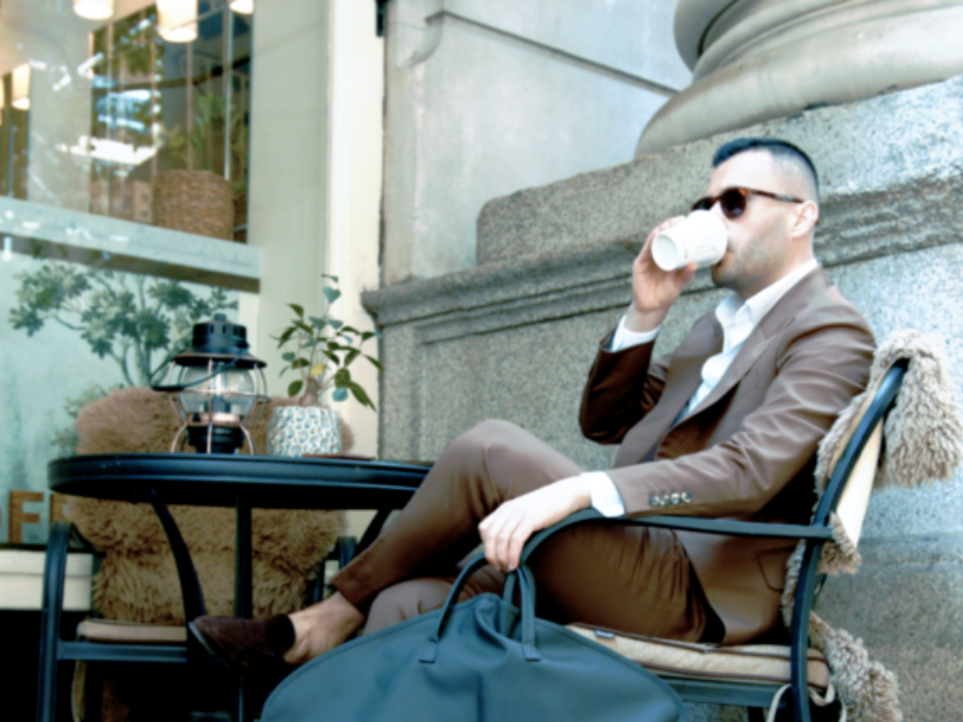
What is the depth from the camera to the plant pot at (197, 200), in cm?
419.9
